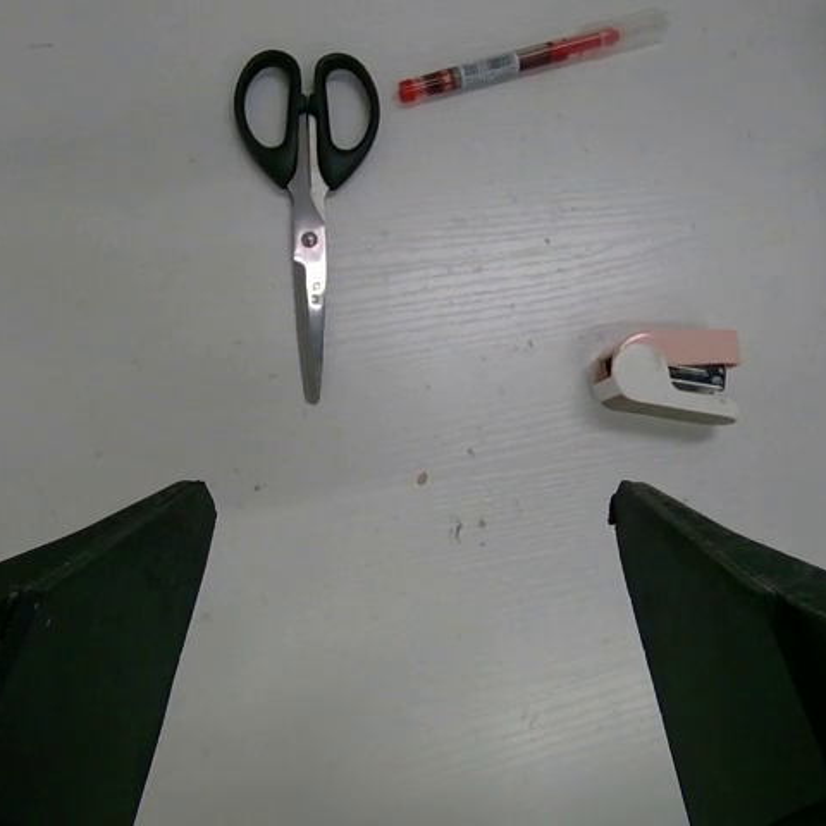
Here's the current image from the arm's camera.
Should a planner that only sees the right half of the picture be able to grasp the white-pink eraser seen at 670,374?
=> yes
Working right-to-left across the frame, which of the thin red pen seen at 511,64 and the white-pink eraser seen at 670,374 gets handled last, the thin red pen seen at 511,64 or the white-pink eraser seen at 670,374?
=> the thin red pen
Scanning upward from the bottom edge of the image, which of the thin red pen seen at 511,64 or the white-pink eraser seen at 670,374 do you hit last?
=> the thin red pen
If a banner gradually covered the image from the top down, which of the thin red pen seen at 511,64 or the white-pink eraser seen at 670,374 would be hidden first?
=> the thin red pen
